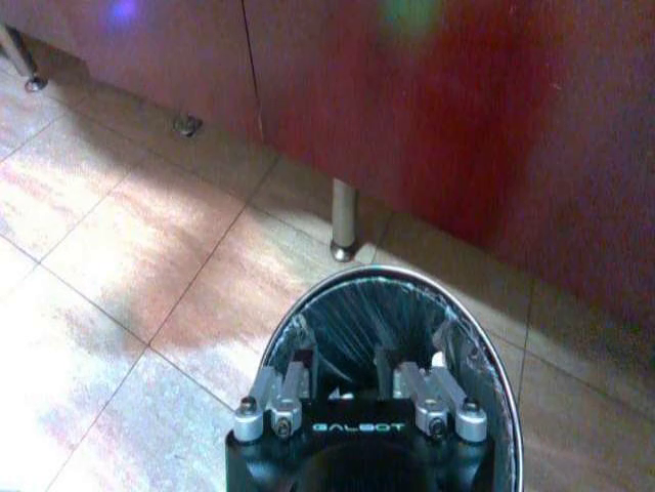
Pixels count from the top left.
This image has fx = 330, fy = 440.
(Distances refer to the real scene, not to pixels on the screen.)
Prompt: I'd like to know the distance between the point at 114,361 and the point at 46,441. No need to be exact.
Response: About 15cm apart.

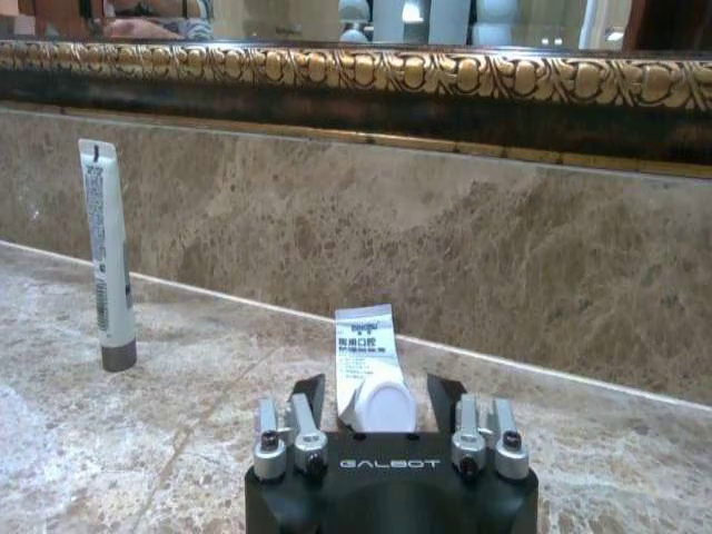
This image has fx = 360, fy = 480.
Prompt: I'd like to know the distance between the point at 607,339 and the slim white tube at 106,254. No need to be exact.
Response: About 35cm apart.

